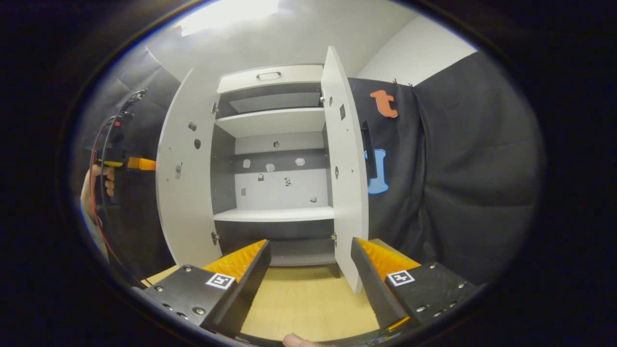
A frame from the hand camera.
<question>Estimate how far from the lens the spot at [317, 241] is. In cm, please. Leave out the unit.</question>
<answer>80.6</answer>
<question>Distance, the spot at [421, 139] to the spot at [398, 216]? In cm, please. Leave out the unit.</question>
<answer>66.7</answer>
<question>Could you check if the spot at [211, 230] is closer to the camera than 30 centimetres? Yes or no?</question>
<answer>No.</answer>
<question>Find the depth of the spot at [398, 216]. In cm, please. Leave out the unit.</question>
<answer>94.1</answer>
<question>Report the depth value at the spot at [349, 113]. In cm, please. Leave out the unit.</question>
<answer>29.9</answer>
